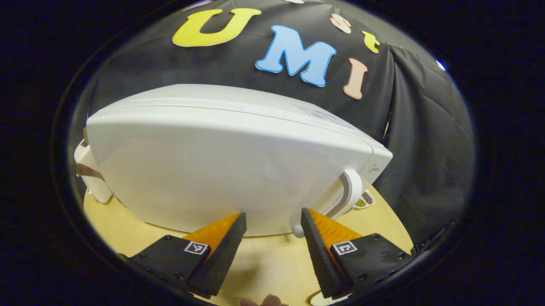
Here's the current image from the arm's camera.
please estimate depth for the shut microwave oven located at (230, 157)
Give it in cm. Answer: It's roughly 9.7 centimetres from the lens.
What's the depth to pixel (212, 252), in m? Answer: Looks like 0.062 metres.
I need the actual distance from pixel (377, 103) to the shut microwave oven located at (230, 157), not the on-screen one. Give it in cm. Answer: About 111.3 centimetres apart.
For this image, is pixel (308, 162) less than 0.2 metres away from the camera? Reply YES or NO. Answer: YES.
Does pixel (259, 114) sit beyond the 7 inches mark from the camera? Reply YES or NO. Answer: NO.
